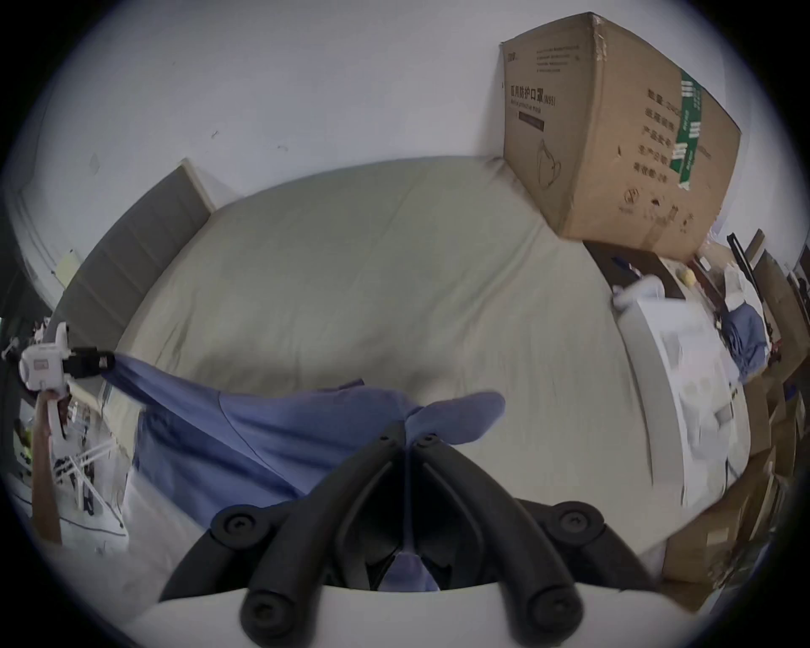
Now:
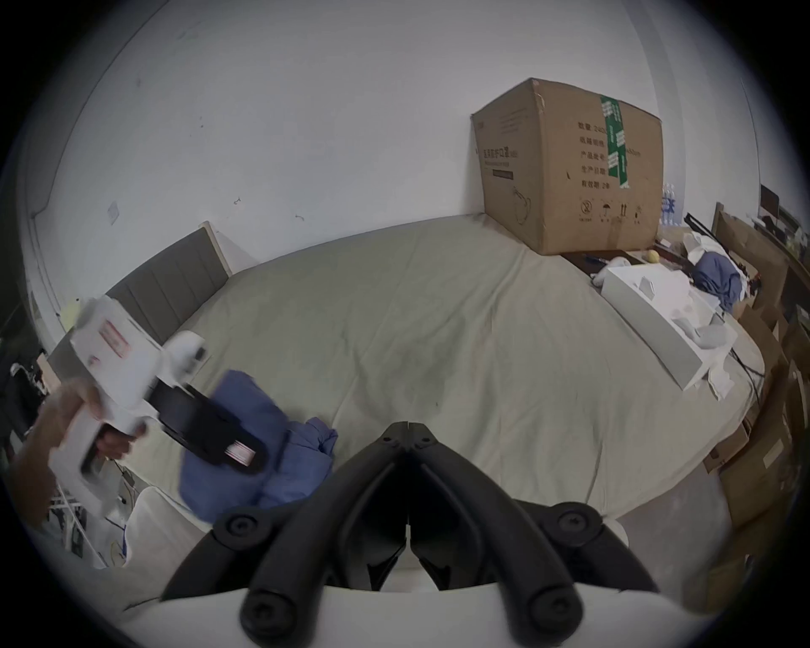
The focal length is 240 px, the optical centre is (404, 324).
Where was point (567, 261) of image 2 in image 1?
[589, 257]
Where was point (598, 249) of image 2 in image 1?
[630, 247]
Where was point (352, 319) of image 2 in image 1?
[304, 304]
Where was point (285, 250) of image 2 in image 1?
[269, 183]
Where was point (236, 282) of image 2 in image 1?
[215, 221]
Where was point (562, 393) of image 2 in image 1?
[513, 475]
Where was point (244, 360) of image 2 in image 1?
[201, 339]
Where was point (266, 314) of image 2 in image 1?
[228, 277]
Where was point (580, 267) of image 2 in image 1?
[604, 271]
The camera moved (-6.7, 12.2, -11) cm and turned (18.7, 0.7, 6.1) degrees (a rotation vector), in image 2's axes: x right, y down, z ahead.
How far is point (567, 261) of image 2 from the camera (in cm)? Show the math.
Same point in image 1: (589, 257)
Lens distortion: too large to triangulate
Estimated depth ≈ 53.5 cm
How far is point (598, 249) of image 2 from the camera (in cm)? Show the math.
Same point in image 1: (630, 247)
Lens distortion: too large to triangulate
Estimated depth ≈ 56.0 cm
